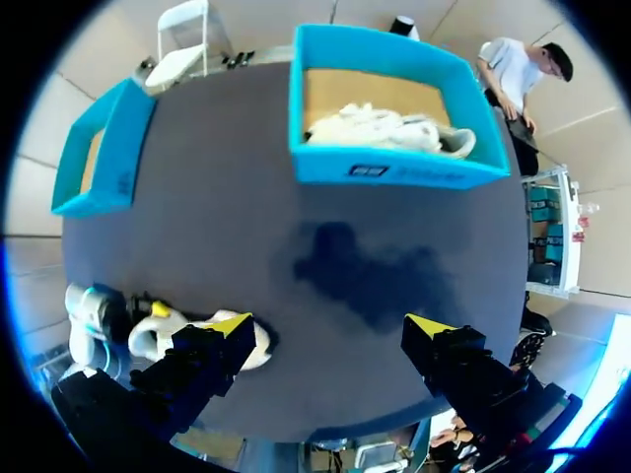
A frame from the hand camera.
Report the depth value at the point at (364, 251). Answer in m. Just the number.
0.367

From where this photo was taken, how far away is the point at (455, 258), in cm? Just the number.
39.0

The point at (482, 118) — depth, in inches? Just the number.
11.0

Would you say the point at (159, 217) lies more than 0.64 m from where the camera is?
No.

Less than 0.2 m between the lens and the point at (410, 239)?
No.

